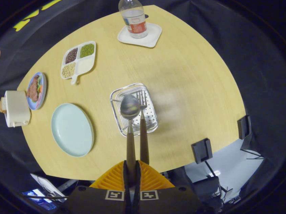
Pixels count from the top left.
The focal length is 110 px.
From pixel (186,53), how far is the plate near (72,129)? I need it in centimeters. The real-world distance between pixel (186,53) and the plate near (72,129) is approximately 47.8 cm.
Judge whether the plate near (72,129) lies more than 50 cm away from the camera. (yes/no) No.
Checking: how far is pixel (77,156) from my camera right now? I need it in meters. In camera coordinates, pixel (77,156) has a depth of 0.290 m.
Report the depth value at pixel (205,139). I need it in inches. The depth of pixel (205,139) is 10.4 in.
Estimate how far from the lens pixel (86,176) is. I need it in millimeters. Looking through the camera, pixel (86,176) is about 310 mm away.
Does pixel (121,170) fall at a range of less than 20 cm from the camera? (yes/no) Yes.
